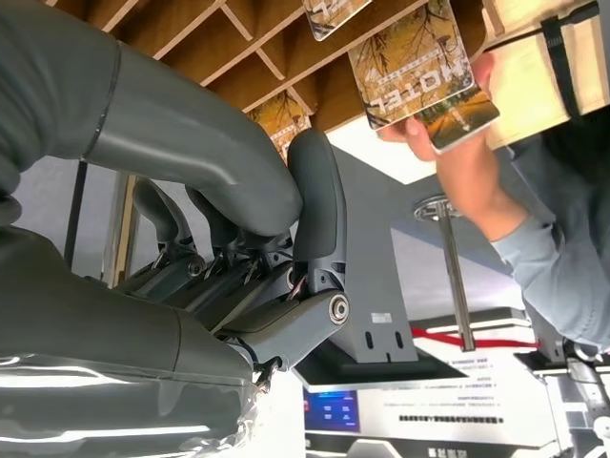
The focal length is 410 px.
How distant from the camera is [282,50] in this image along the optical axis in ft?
0.718

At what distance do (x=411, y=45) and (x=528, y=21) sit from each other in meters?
0.202

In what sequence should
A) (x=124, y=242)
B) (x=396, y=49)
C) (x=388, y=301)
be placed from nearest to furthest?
1. (x=396, y=49)
2. (x=124, y=242)
3. (x=388, y=301)

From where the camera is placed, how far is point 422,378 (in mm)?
1056

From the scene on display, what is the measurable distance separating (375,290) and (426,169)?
0.634 m

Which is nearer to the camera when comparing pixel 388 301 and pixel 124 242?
pixel 124 242

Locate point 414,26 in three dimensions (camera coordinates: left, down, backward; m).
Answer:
(-0.051, -0.095, -0.193)

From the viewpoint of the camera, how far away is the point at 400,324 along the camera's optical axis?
3.677 ft

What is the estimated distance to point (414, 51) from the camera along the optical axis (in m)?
0.195

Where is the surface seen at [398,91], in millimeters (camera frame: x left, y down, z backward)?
(-46, -67, -201)

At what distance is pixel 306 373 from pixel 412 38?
89.5cm

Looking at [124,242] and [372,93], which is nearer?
[372,93]

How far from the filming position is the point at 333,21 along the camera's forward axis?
175 millimetres

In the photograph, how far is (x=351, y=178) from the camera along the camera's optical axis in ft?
4.220

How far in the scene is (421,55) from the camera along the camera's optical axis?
0.193m

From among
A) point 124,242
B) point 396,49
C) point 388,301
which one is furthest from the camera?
point 388,301

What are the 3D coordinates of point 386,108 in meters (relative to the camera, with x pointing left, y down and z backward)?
(-0.040, -0.060, -0.205)

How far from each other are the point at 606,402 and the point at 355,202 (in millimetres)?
1079

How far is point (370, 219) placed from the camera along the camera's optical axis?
1.242 metres

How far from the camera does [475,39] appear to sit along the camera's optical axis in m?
0.183
